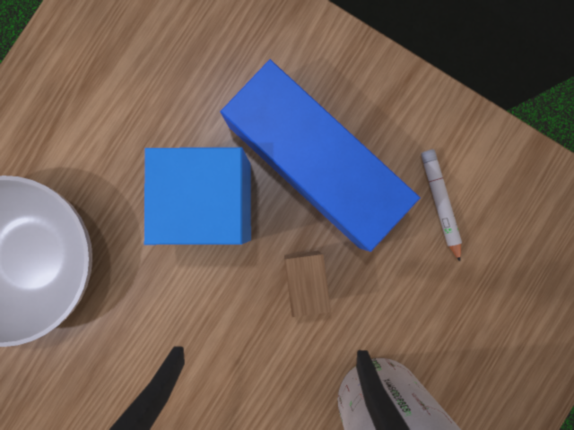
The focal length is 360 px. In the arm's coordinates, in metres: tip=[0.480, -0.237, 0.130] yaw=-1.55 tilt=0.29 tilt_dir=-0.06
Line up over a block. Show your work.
Block: at (197, 196)
Going straight down, the gripper lands at: (276, 300)
Offset right in the picture ≈ -0.050 m
Offset up in the picture ≈ 0.077 m
Picture right, in the arm's axes = (cos(yaw), sin(yaw)) = (cos(-1.55), sin(-1.55)) = (0.021, -1.000)
Picture up, in the arm's axes = (-sin(yaw), cos(yaw)) = (1.000, 0.021)
Move = offset right × picture right + offset up × picture up = -0.050 × (0.021, -1.000) + 0.077 × (1.000, 0.021) = (0.076, 0.052) m
New position = tip + move = (0.480, -0.237) + (0.076, 0.052) = (0.556, -0.185) m
Length of the move = √(0.076² + 0.052²) = 0.092 m
Lined up before the move (within 0.02 m)? 0.092 ≥ 0.02, so no
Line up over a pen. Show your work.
Pen: at (442, 202)
Going straight down, the gripper lands at: (276, 300)
Offset right in the picture ≈ 0.128 m
Offset up in the picture ≈ 0.080 m
Picture right, in the arm's axes = (cos(yaw), sin(yaw)) = (cos(-1.55), sin(-1.55)) = (0.021, -1.000)
Picture up, in the arm's axes = (-sin(yaw), cos(yaw)) = (1.000, 0.021)
Move = offset right × picture right + offset up × picture up = 0.128 × (0.021, -1.000) + 0.080 × (1.000, 0.021) = (0.083, -0.126) m
New position = tip + move = (0.480, -0.237) + (0.083, -0.126) = (0.563, -0.363) m
Length of the move = √(0.083² + (-0.126)²) = 0.151 m
Lined up before the move (within 0.02 m)? 0.151 ≥ 0.02, so no
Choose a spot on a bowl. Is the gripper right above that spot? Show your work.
Bowl: at (39, 260)
Going straight down, the gripper lands at: (276, 300)
Offset right in the picture ≈ -0.187 m
Offset up in the picture ≈ 0.030 m
Picture right, in the arm's axes = (cos(yaw), sin(yaw)) = (cos(-1.55), sin(-1.55)) = (0.021, -1.000)
Picture up, in the arm's axes = (-sin(yaw), cos(yaw)) = (1.000, 0.021)
Move = offset right × picture right + offset up × picture up = -0.187 × (0.021, -1.000) + 0.030 × (1.000, 0.021) = (0.026, 0.188) m
New position = tip + move = (0.480, -0.237) + (0.026, 0.188) = (0.506, -0.049) m
Length of the move = √(0.026² + 0.188²) = 0.190 m
Lined up (within 0.02 m)? 0.190 ≥ 0.02, so no
